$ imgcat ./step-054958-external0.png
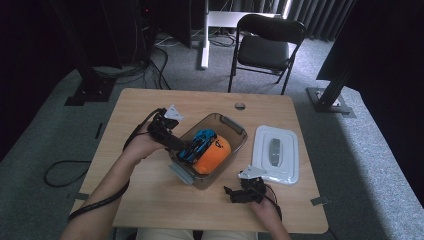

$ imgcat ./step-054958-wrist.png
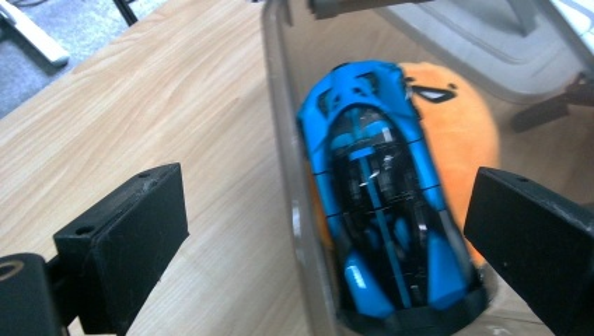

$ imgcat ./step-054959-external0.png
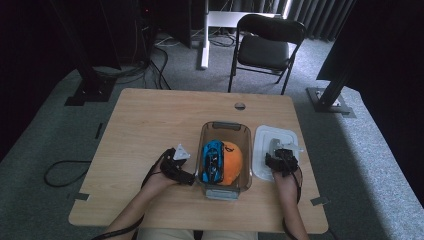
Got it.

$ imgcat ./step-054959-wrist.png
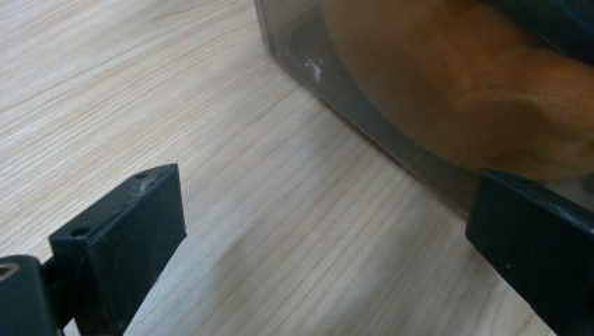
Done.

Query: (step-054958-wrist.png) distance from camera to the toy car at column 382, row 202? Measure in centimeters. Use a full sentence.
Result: The toy car at column 382, row 202 appears at a camera distance of 14.8 cm.
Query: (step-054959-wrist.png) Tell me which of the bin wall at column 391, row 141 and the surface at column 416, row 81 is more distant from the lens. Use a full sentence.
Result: When the bin wall at column 391, row 141 and the surface at column 416, row 81 are compared by camera distance, the farther is the bin wall at column 391, row 141.
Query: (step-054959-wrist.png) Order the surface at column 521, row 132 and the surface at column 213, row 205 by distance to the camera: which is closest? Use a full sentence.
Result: Between the surface at column 521, row 132 and the surface at column 213, row 205, the one closer to the camera is the surface at column 521, row 132.
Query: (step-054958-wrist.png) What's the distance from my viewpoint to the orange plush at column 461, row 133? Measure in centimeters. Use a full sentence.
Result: Seen from the camera, the orange plush at column 461, row 133 lies at a depth of 20.0 cm.
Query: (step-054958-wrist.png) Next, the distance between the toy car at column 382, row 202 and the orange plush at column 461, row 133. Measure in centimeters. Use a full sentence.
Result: The distance separating the toy car at column 382, row 202 and the orange plush at column 461, row 133 is roughly 9.4 cm.
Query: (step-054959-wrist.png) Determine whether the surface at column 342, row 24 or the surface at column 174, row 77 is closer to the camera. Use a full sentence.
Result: Of the surface at column 174, row 77 and the surface at column 342, row 24, the one nearer the lens is the surface at column 342, row 24.
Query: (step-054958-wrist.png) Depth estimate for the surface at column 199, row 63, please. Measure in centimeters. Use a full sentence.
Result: The camera's distance to the surface at column 199, row 63 comes out to 34.5 cm.
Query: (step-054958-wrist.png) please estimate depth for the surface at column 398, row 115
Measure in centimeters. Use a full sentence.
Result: Looking through the camera, the surface at column 398, row 115 is about 16.3 cm away.
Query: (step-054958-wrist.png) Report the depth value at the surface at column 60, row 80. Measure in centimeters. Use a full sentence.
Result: The image puts the surface at column 60, row 80 at a depth of 35.2 cm.
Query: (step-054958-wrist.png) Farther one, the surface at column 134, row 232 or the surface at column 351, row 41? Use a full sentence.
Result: Looking at the surface at column 134, row 232 and the surface at column 351, row 41, the one further back is the surface at column 351, row 41.
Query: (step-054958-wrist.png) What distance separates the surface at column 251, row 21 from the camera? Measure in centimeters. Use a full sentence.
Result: Measured from the camera, the surface at column 251, row 21 is 36.8 cm away.
